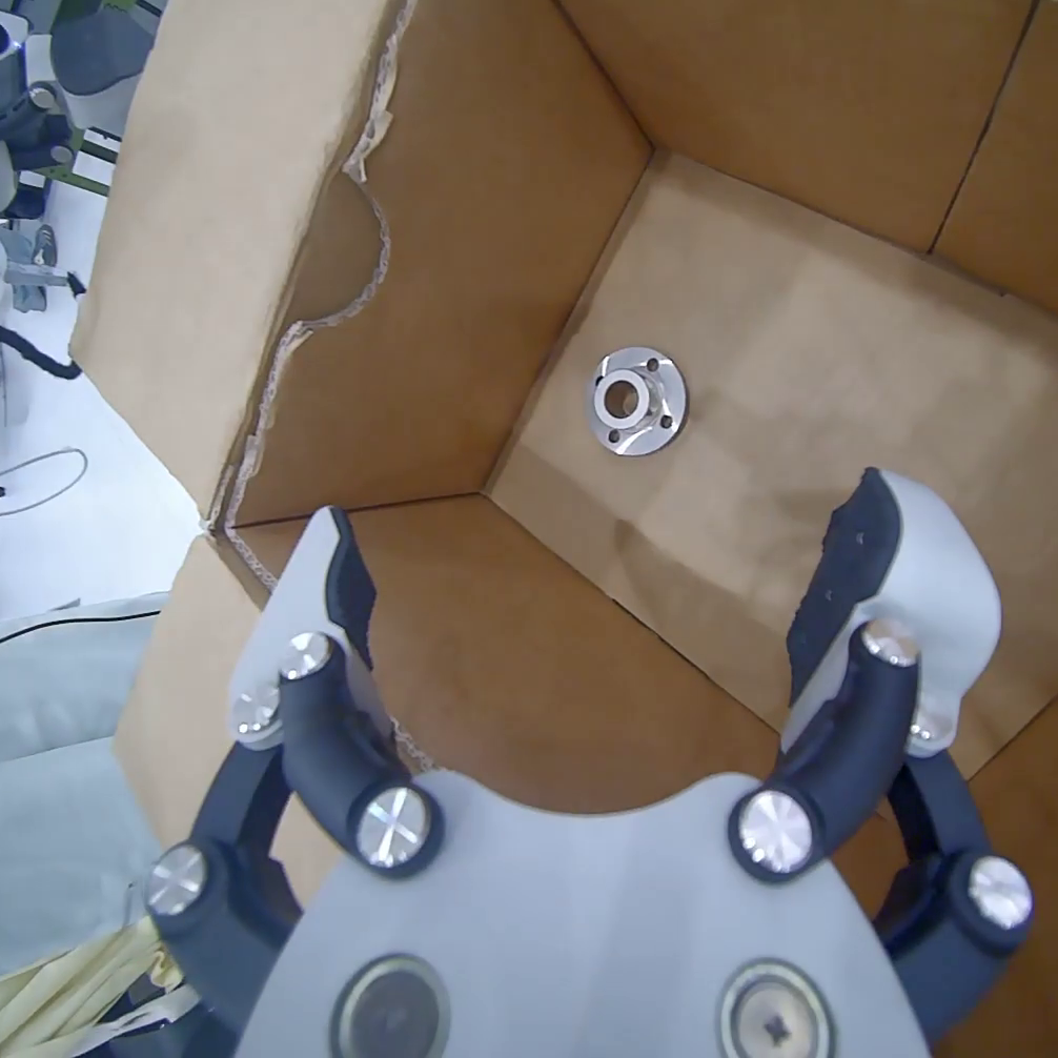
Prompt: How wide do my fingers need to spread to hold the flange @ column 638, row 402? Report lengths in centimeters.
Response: It measures about 5.1 cm.

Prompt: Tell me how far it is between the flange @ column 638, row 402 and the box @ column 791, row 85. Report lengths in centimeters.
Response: Just about 13.5 cm.

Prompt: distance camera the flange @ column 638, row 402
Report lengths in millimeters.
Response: Depth: 244 mm.

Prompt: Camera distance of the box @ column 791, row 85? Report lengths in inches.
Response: Estimated at 5.6 in.

